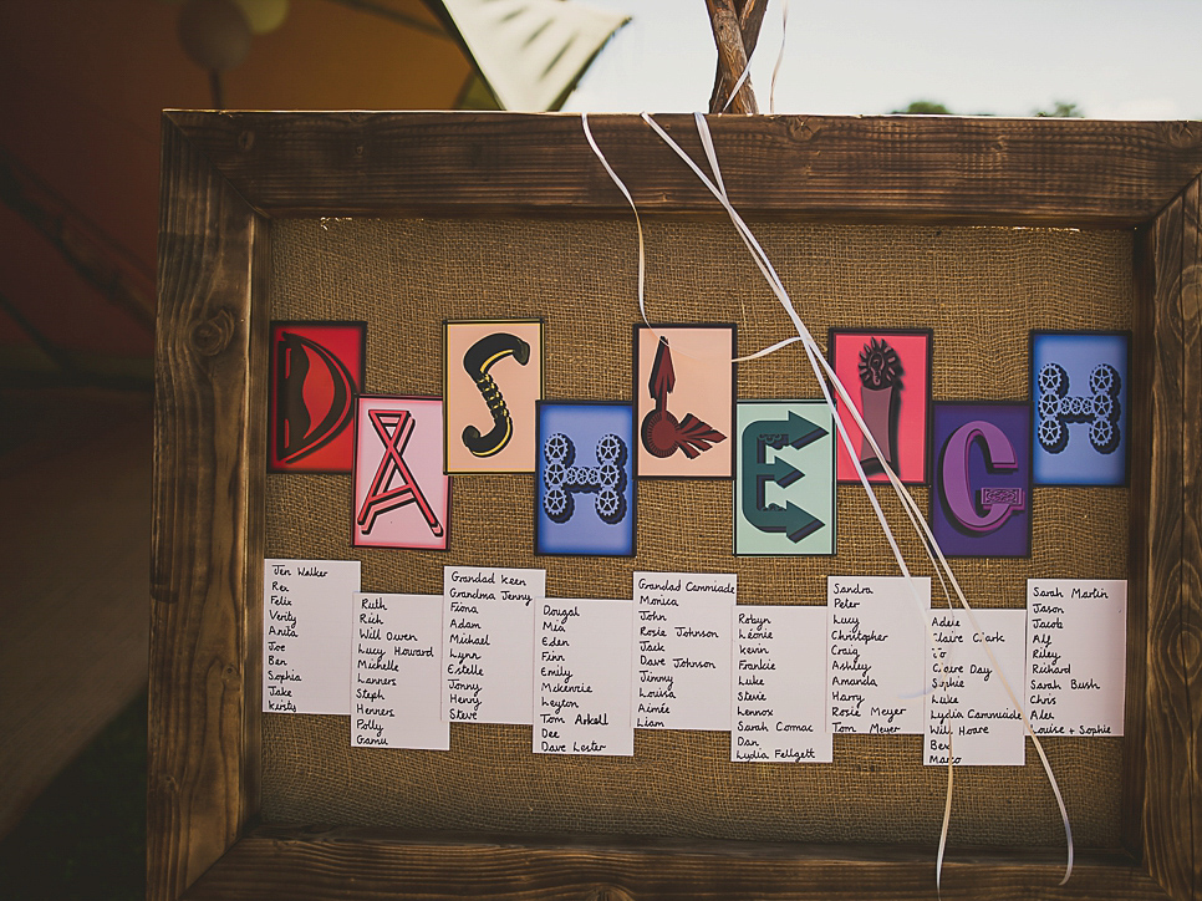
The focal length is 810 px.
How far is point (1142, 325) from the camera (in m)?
0.76
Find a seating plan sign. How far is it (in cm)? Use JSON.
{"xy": [702, 538], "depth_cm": 78.4}
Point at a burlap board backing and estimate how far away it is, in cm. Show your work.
Location: (692, 515)
Edges: (269, 522), (1122, 498)
Span in pixels = sqrt((1122 - 269)**2 + (522 - 498)**2) = 853 px
Physical span ~ 83.1 cm
Distance = focal length * physical span / span in pixels = 810 * 83.1 / 853 = 78.9 cm
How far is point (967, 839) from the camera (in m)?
0.79
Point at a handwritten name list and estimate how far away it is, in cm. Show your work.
Location: (876, 653)
Edges: (876, 732), (877, 578)
Span in pixels = sqrt((877 - 876)**2 + (732 - 578)**2) = 154 px
Physical span ~ 14.9 cm
Distance = focal length * physical span / span in pixels = 810 * 14.9 / 154 = 78.4 cm
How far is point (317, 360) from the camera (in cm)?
79.6
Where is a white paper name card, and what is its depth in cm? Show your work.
Location: (684, 650)
Edges: (683, 728), (684, 574)
Span in pixels = sqrt((684 - 683)**2 + (728 - 574)**2) = 154 px
Physical span ~ 15.1 cm
Distance = focal length * physical span / span in pixels = 810 * 15.1 / 154 = 79.4 cm
